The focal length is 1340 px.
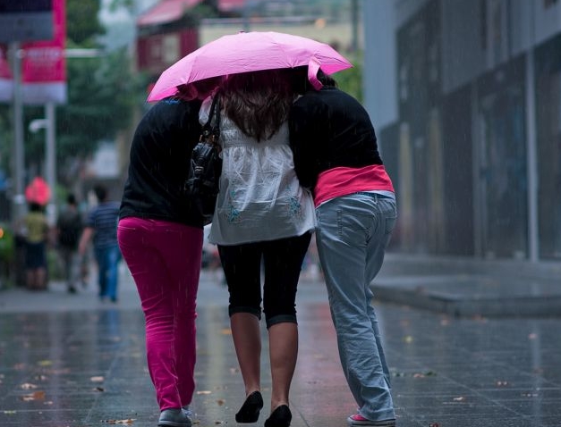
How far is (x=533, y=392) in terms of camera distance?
749 cm

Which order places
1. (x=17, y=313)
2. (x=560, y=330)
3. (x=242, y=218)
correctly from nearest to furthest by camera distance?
(x=242, y=218)
(x=560, y=330)
(x=17, y=313)

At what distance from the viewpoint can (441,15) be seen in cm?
2277

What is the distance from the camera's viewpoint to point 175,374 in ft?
20.7

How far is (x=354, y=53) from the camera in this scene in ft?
120

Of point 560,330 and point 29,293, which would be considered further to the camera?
point 29,293

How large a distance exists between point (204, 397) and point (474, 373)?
1972 millimetres

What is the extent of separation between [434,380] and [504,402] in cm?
115

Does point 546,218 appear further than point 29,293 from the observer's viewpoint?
No

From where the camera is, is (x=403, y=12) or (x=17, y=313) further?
(x=403, y=12)

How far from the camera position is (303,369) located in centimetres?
903

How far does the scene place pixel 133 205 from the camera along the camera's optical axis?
6.26 m

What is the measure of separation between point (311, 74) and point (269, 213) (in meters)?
0.65

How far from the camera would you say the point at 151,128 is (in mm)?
6126

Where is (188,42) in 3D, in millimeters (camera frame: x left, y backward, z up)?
(4342, -62977, 8071)

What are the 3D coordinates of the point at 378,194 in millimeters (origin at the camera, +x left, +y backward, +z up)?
(-447, -6132, 88)

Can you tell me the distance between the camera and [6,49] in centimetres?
3192

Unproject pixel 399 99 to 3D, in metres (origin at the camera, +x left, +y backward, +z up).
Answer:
(-2.39, -26.93, 2.29)

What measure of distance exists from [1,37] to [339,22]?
38036 mm

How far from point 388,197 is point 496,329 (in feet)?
21.7

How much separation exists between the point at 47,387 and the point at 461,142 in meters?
14.8

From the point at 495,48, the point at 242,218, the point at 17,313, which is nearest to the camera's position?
the point at 242,218

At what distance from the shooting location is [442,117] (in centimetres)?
2326
